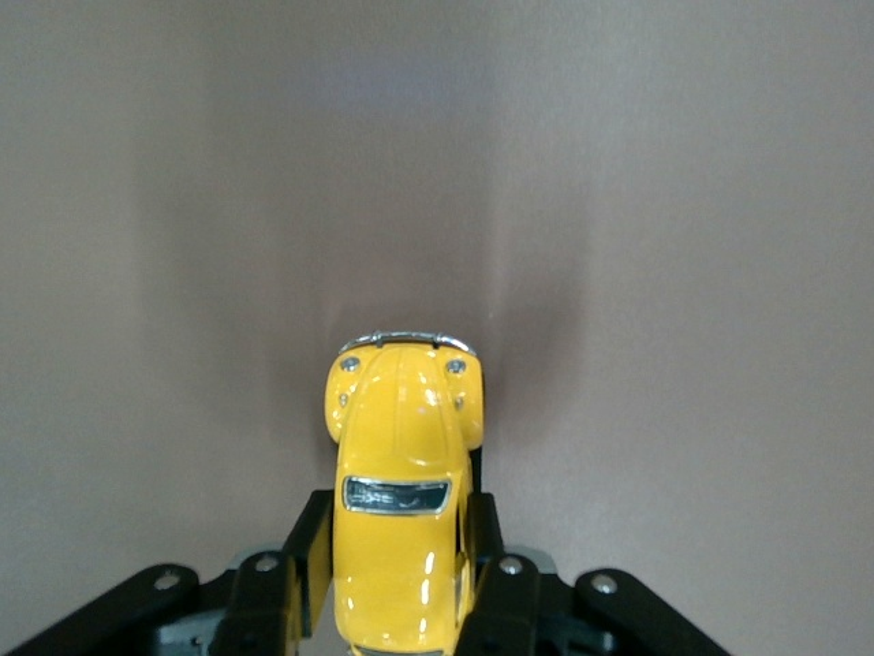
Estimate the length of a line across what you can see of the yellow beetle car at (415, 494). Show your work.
Physical size ≈ 3.5 cm
Edge pixels: (335, 494), (469, 494)
Size in pixels = 469 - 335 = 134 px
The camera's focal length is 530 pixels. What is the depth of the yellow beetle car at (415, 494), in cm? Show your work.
Distance = focal length × physical size / size in pixels = 530 × 3.5 / 134 = 13.8 cm
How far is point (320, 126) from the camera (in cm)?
15.9
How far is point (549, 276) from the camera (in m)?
0.162
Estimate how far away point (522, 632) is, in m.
0.090
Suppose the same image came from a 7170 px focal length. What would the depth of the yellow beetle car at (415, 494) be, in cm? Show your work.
Distance = focal length × physical size / size in pixels = 7170 × 3.5 / 134 = 187.3 cm
